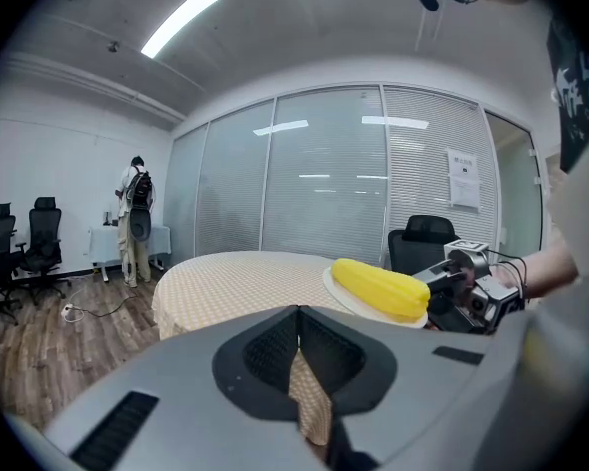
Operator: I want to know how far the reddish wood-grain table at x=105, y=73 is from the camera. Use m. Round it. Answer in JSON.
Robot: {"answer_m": null}
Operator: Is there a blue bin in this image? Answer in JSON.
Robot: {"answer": false}
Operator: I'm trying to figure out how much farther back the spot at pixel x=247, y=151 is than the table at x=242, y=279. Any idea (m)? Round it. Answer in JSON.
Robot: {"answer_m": 0.9}
